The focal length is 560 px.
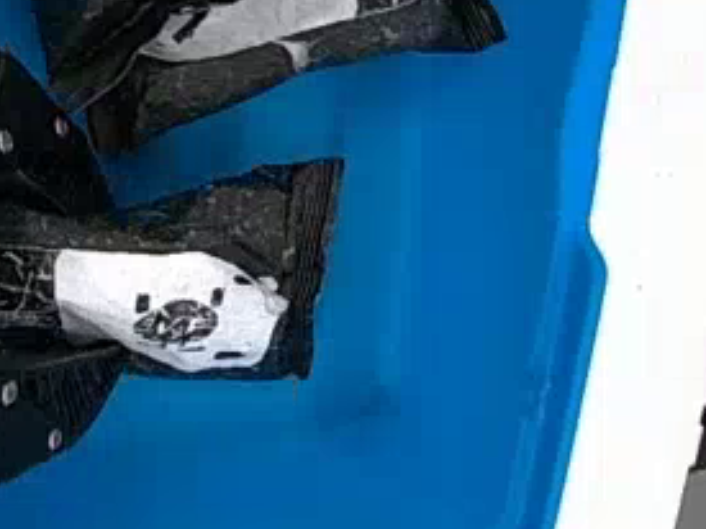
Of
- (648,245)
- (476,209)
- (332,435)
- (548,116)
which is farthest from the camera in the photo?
(648,245)

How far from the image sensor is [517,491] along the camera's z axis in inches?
7.67

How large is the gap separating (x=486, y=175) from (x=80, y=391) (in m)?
0.144

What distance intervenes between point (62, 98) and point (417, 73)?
0.423 feet

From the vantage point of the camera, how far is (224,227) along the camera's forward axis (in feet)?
0.497

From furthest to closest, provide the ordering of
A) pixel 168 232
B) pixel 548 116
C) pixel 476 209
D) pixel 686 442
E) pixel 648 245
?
pixel 686 442
pixel 648 245
pixel 476 209
pixel 548 116
pixel 168 232

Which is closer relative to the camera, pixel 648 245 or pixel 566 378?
pixel 566 378

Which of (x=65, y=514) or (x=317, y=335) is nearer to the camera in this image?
(x=65, y=514)

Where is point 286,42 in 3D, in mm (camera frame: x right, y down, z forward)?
(-19, -63, 157)

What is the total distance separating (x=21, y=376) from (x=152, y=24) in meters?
0.087

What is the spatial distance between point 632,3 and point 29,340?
0.266m

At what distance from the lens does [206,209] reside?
151 mm

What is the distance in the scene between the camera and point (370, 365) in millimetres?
238

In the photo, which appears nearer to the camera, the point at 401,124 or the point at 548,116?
the point at 548,116

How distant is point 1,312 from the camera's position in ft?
0.393

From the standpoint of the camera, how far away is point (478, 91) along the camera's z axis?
0.196 m

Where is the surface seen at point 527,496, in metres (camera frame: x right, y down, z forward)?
(0.059, 0.080, 0.194)

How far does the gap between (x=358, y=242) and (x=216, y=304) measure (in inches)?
3.61

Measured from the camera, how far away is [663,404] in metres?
0.323

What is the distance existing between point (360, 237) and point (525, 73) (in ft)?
0.277

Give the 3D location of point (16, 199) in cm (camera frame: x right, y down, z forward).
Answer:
(-8.0, -1.6, 12.5)

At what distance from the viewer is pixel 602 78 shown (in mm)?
167

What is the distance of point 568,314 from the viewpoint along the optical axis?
0.180 meters
